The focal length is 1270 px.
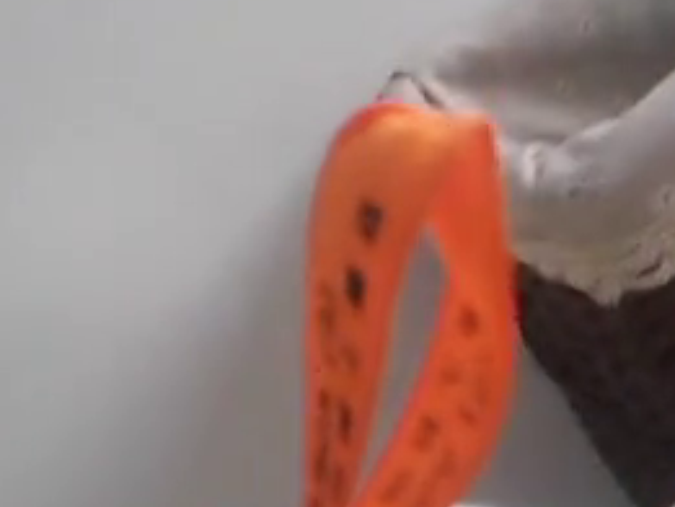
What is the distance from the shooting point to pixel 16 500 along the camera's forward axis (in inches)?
28.22

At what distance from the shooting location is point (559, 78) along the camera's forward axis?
682 millimetres

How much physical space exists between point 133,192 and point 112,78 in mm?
61

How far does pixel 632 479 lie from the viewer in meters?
0.691

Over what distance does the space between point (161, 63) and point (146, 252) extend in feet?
0.336

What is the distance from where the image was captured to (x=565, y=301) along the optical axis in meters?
0.548

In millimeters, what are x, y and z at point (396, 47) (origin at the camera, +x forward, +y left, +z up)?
(679, -32, 109)

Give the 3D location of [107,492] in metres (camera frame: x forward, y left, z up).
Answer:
(0.727, 0.132, -0.137)

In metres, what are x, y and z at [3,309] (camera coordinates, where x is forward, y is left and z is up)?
(0.678, 0.178, -0.030)

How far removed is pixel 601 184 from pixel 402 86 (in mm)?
223

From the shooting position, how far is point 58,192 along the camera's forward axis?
2.174 ft

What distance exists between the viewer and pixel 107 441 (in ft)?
2.349

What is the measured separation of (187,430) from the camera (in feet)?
2.375

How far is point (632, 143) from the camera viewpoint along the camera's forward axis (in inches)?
18.03

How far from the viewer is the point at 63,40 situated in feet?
2.097

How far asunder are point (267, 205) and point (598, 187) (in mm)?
265
